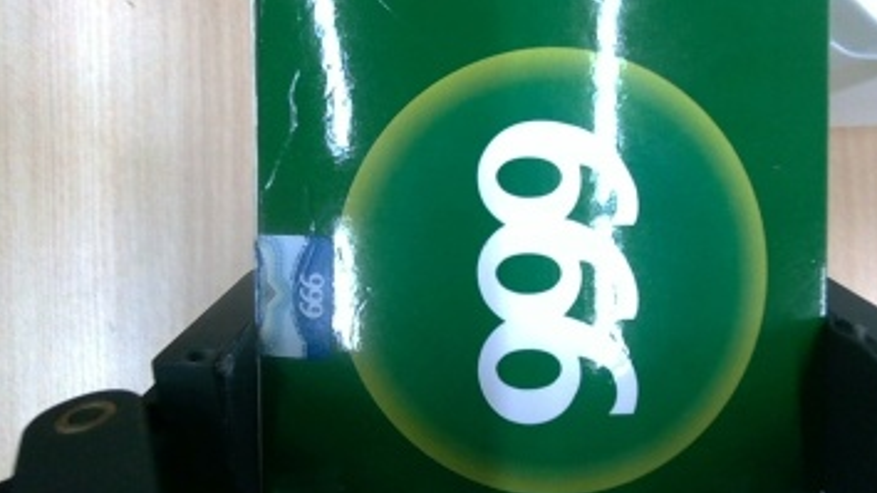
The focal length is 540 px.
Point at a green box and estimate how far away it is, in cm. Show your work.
Pixel: (543, 117)
Edge pixels: (258, 255), (823, 255)
Span in pixels = 823 - 258 = 565 px
Physical span: about 6.6 cm
Depth = focal length * physical span / span in pixels = 540 * 6.6 / 565 = 6.3 cm
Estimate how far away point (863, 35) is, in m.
0.105
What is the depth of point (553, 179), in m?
0.061
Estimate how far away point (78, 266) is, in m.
0.206
